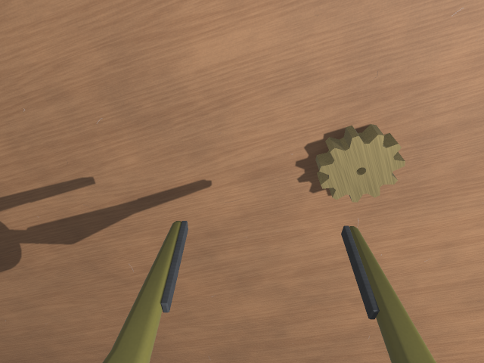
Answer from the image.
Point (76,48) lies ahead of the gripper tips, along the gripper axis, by 2.6 inches.
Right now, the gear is 3.2 inches from the gripper tips.
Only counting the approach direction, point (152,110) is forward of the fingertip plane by 2.6 inches.
